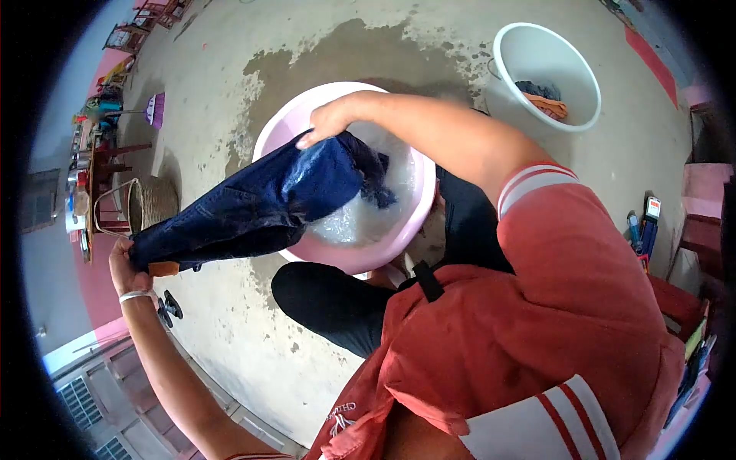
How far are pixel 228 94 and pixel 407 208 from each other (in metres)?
1.069

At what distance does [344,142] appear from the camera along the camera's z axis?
387mm

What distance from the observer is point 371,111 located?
270 millimetres

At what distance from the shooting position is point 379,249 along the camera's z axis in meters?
0.678

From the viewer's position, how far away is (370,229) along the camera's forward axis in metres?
0.754

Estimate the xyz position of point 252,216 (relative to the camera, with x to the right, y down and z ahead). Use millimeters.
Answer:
(-248, -37, 405)

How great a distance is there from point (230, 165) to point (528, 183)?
117.3 centimetres

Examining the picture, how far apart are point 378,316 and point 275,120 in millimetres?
644

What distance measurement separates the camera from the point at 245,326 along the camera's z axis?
101.5 centimetres

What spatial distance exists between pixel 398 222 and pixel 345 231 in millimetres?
176

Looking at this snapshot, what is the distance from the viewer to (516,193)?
17.0 cm

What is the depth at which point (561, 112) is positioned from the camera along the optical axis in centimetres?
49.4

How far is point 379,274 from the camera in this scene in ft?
2.555

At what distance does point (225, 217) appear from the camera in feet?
1.114

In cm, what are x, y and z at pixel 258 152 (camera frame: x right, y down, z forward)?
(-39.6, -26.8, 64.9)

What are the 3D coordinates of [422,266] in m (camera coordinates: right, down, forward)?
(0.087, 0.065, 0.496)
